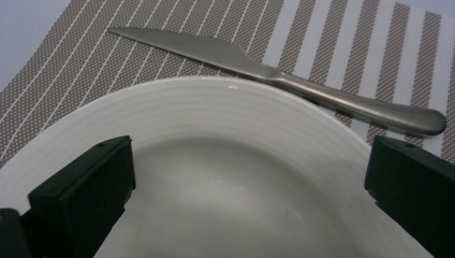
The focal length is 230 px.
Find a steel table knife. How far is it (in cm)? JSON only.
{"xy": [278, 75], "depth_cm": 15.5}
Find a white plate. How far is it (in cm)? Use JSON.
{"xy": [225, 161], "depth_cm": 12.4}
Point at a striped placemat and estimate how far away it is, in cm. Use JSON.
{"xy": [333, 43], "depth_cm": 16.5}
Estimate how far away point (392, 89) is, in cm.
15.5
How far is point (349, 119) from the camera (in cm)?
14.9
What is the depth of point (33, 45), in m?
0.161
